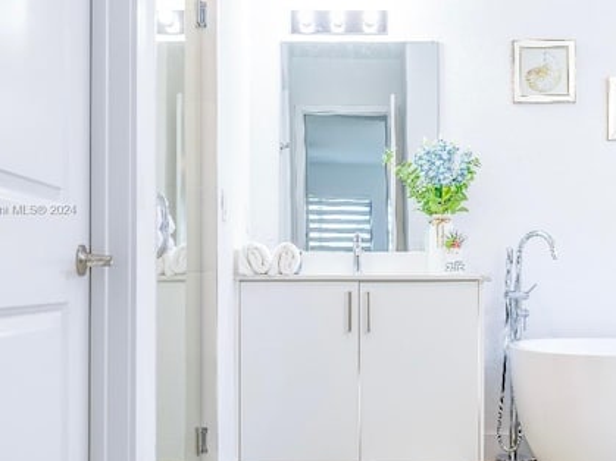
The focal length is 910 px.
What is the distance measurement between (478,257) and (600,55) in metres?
1.07

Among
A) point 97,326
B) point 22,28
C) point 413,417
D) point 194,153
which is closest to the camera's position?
point 22,28

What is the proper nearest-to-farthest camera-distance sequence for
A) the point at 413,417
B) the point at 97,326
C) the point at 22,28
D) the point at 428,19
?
the point at 22,28 → the point at 97,326 → the point at 413,417 → the point at 428,19

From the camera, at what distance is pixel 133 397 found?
5.78 feet

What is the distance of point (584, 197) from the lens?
13.2 feet

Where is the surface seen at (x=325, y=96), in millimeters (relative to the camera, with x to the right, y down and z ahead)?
(80, -609, 4100)

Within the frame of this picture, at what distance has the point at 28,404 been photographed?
1410 mm

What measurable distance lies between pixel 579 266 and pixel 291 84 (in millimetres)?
1534

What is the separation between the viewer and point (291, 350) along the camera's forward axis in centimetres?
352

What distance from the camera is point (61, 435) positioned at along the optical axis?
157 centimetres

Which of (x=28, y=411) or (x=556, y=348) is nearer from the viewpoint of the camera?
(x=28, y=411)

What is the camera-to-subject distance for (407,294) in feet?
11.4

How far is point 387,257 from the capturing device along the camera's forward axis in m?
4.07

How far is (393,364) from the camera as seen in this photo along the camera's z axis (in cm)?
348

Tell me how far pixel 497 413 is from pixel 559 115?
136 cm

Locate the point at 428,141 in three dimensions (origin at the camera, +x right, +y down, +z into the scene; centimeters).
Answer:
(54, -40, 404)

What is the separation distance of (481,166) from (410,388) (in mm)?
1120

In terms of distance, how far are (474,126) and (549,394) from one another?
4.27ft

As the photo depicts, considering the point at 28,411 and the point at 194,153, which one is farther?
the point at 194,153

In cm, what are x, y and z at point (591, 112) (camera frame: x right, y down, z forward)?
(128, -53, 401)

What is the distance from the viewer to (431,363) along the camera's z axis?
346cm

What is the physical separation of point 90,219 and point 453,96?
8.59 ft

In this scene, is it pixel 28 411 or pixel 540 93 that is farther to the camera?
pixel 540 93
